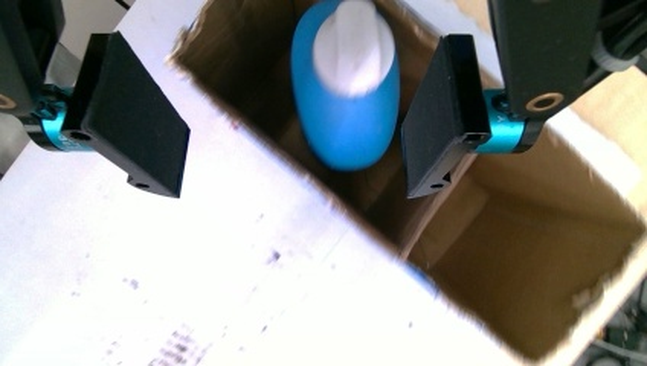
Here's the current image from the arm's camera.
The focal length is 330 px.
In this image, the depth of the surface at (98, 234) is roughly 32 cm.
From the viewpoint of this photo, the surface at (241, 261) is 33 cm away.
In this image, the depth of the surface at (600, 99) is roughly 35 cm.
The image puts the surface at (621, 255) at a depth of 18 cm.
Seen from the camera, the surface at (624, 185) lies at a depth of 34 cm.
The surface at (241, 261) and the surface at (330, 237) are 9 cm apart.
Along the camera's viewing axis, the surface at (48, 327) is 33 cm out.
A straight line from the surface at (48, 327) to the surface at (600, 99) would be 62 cm long.
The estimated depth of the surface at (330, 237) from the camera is 33 cm.
